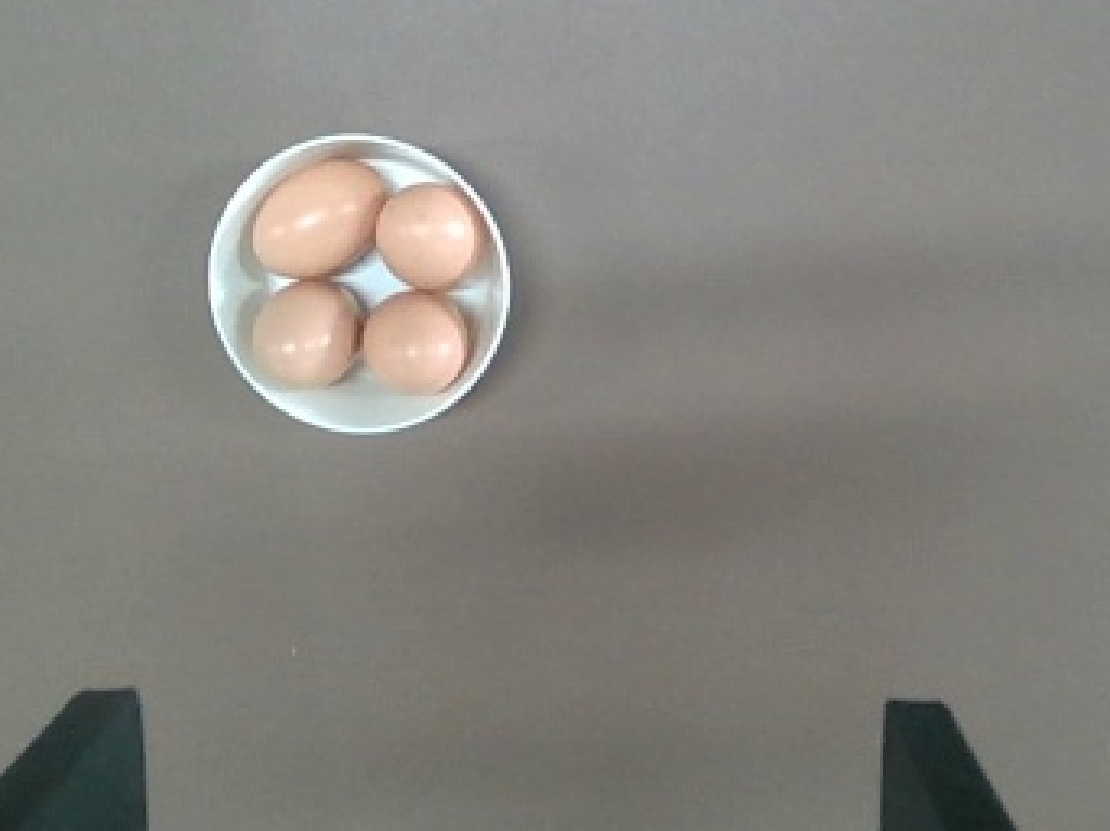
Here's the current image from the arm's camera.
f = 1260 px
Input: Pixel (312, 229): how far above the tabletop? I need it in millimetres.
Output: Its height is 39 millimetres.
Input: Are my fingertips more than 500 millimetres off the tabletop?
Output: no
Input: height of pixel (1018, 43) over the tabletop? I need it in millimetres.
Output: It's 0 millimetres up.
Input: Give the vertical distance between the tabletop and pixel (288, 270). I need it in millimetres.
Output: It's 36 millimetres up.
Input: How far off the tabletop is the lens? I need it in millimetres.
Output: It's 528 millimetres up.
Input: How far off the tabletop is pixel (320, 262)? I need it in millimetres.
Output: Its height is 36 millimetres.
